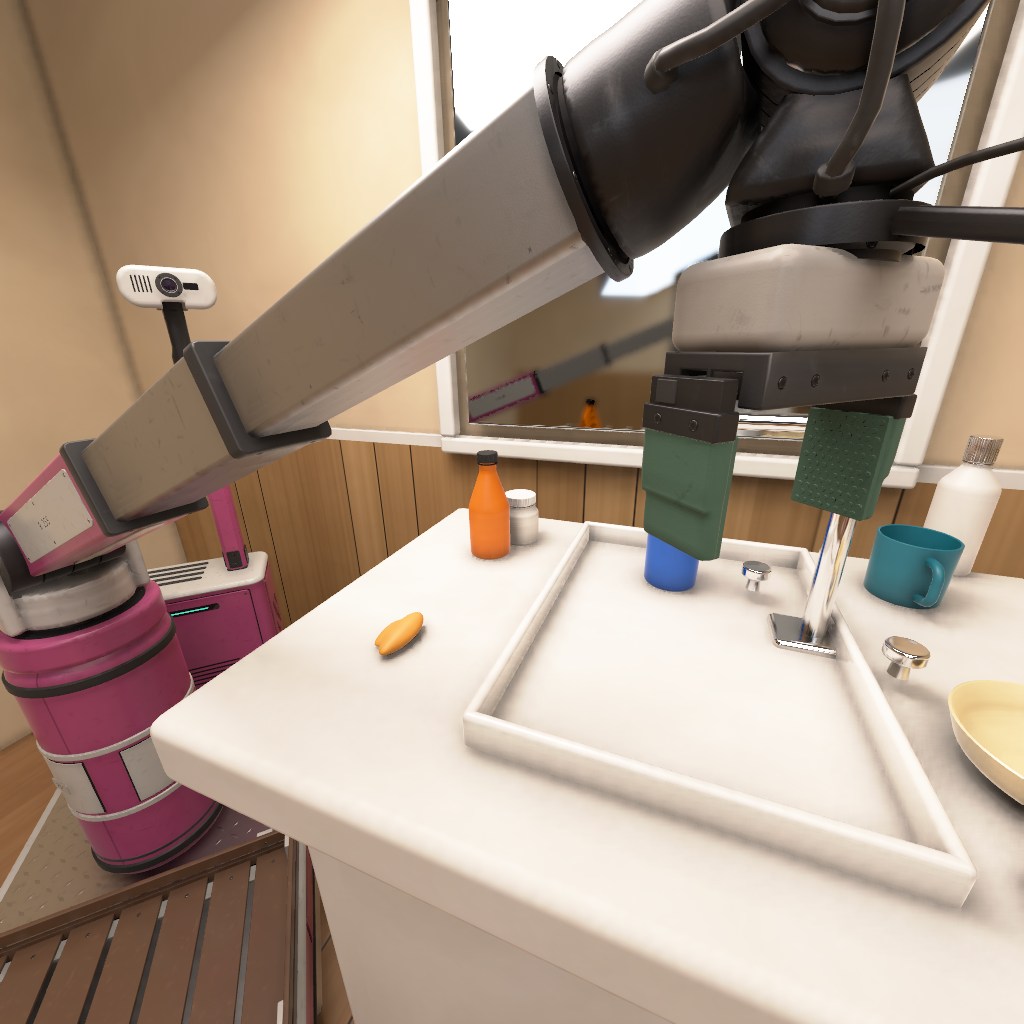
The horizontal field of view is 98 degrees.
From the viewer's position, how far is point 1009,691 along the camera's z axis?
40.7 cm

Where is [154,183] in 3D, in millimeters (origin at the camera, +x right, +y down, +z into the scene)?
(-1076, -989, 1335)

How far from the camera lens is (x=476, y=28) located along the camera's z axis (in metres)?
0.869

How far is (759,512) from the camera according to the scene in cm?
101.1

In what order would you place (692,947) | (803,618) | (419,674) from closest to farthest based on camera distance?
1. (692,947)
2. (419,674)
3. (803,618)

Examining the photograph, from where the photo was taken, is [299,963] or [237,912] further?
[237,912]

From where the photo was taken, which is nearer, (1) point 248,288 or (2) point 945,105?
(2) point 945,105

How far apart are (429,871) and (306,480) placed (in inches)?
54.28

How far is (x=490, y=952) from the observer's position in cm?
49.1

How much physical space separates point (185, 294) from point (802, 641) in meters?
1.157

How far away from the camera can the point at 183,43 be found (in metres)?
1.154

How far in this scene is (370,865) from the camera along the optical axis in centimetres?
36.1

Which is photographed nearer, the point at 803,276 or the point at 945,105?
the point at 803,276

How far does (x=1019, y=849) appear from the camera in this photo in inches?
12.47

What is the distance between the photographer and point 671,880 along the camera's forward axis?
0.302m

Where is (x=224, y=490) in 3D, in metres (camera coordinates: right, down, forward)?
(-0.660, -0.049, 1.019)

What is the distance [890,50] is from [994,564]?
1.168m

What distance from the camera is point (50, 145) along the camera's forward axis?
4.537ft

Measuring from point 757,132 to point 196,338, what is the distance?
5.880ft

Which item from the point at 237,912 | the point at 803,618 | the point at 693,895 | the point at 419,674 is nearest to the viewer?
the point at 693,895

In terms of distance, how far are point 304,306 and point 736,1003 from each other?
48.3 cm

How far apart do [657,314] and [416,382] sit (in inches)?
25.63

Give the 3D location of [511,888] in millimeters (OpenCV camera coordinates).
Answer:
(0, 259, 305)
